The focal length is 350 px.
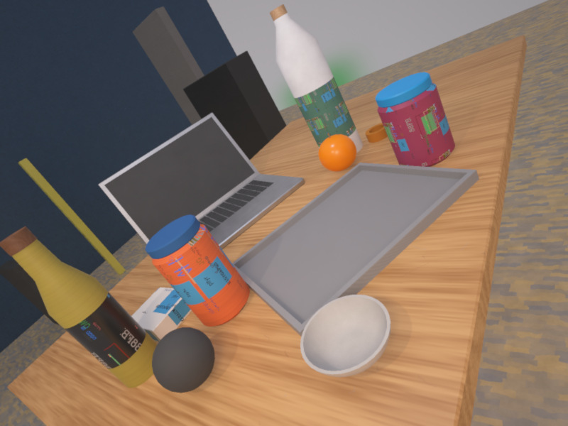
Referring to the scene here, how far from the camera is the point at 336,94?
0.70 meters

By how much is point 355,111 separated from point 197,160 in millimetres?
463

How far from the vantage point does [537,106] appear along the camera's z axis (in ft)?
6.42

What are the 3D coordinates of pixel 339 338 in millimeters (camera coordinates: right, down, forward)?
(55, 123, 347)

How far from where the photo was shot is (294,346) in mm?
373

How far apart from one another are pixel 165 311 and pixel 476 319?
40.3cm

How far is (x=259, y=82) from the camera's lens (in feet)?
6.63

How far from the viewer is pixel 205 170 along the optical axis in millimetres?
879

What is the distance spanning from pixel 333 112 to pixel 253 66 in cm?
146.9

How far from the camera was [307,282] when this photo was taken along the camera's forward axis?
44.8 cm

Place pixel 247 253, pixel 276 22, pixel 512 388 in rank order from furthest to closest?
pixel 512 388
pixel 276 22
pixel 247 253

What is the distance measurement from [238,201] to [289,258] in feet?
1.09

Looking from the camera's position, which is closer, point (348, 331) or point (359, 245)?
point (348, 331)

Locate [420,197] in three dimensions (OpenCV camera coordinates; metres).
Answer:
(0.186, -0.022, 0.483)

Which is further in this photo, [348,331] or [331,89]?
[331,89]

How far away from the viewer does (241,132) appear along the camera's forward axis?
82.08 inches

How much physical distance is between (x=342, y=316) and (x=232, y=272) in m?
0.17

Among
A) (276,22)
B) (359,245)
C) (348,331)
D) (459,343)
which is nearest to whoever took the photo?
(459,343)

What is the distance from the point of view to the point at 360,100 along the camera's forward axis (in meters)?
1.08

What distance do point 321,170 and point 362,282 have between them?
1.317 ft

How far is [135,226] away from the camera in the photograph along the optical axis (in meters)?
0.81

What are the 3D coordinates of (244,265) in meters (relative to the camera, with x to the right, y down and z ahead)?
(-0.063, 0.085, 0.566)

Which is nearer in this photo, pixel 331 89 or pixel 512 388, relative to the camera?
pixel 331 89
